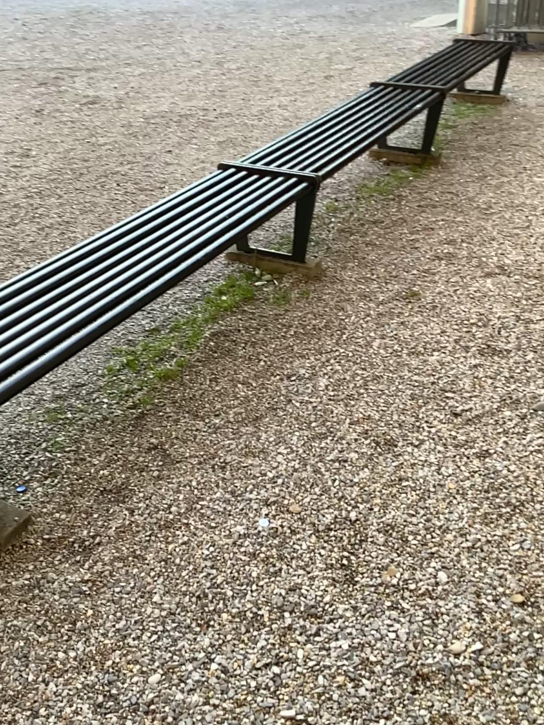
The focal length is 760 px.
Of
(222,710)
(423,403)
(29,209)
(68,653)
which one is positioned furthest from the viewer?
(29,209)

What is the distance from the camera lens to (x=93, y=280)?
2599mm

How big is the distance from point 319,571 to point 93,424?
3.38ft

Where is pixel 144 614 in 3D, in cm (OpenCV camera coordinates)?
(-32, 64, 196)

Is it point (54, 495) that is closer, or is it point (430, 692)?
point (430, 692)

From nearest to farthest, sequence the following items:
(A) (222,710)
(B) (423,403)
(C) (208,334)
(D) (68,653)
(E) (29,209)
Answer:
(A) (222,710), (D) (68,653), (B) (423,403), (C) (208,334), (E) (29,209)

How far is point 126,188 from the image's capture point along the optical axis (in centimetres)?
468

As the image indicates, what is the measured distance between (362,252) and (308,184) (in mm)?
571

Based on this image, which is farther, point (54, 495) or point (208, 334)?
point (208, 334)

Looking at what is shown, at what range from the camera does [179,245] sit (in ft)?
9.26

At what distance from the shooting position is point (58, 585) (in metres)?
2.06

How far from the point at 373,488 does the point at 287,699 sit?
76 cm

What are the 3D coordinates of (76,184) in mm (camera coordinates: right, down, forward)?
(-1234, -1121, 4721)

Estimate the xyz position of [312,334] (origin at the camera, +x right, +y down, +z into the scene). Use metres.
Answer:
(0.17, -0.12, 3.18)

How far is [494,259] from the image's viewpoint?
12.4ft

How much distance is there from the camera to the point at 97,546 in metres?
2.18

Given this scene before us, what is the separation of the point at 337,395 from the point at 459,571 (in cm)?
89

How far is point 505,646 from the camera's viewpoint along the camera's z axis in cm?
185

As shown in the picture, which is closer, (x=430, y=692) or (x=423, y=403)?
(x=430, y=692)

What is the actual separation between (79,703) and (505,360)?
77.8 inches

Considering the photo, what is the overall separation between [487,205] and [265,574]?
122 inches

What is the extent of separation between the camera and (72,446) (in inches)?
102

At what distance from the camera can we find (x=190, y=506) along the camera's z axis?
230cm
